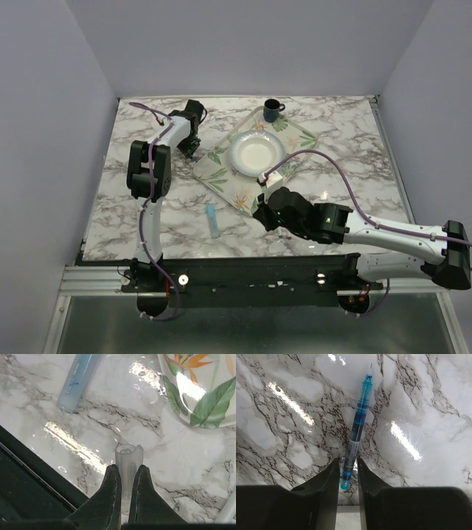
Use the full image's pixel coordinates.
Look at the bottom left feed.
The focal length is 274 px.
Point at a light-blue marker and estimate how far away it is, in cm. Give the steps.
Pixel: (83, 361)
Edges: (75, 359), (95, 366)
Size in the image = √((95 − 75)² + (366 − 359)²) = 21 px
Actual size ≈ 2.3 cm
Depth = focal length × actual size ÷ size in the image = 274 × 2.3 ÷ 21 = 30.0 cm
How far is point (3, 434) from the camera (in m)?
0.34
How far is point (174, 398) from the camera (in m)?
0.29
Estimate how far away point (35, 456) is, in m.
0.33
